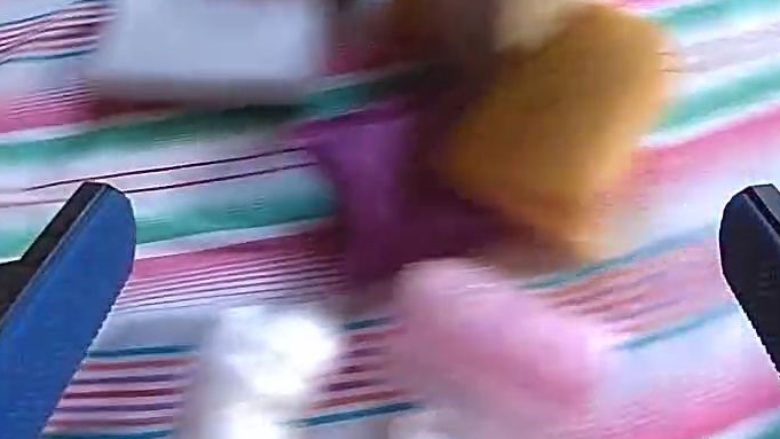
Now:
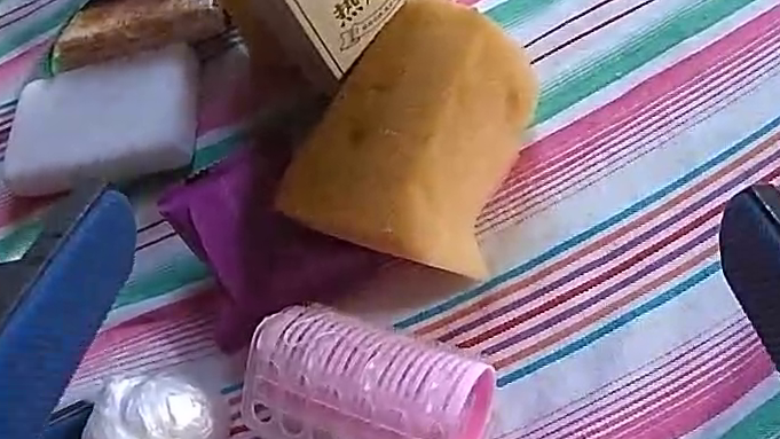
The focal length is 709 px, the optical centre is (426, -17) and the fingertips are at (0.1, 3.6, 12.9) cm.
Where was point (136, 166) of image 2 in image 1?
[246, 95]
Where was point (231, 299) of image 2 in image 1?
[360, 240]
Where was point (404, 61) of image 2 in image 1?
[584, 55]
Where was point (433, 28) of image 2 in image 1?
[611, 31]
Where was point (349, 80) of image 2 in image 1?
[521, 60]
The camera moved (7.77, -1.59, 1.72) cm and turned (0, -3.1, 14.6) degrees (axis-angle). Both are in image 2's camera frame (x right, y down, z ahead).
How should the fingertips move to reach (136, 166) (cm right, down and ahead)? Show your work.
Same point in image 1: (246, 95)
Lens distortion: too large to triangulate
Estimated depth: about 26.6 cm
Right of the camera: about -11.8 cm
Down from the camera: about 7.5 cm
From the fingertips = (right, down, depth) - fingertips = (-11.8, 7.5, 26.6) - (0.1, 3.6, 12.9) = (-11.9, 3.9, 13.7) cm
If I closed now, would that point be between the fingertips? no
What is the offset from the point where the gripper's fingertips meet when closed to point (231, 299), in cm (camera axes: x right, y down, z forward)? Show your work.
Same point in image 1: (360, 240)
Lens distortion: too large to triangulate
Estimated depth: about 20.3 cm
Right of the camera: about -6.2 cm
Down from the camera: about 10.0 cm
From the fingertips = (right, down, depth) - fingertips = (-6.2, 10.0, 20.3) - (0.1, 3.6, 12.9) = (-6.3, 6.4, 7.4) cm
If I closed now, would that point be between the fingertips? no
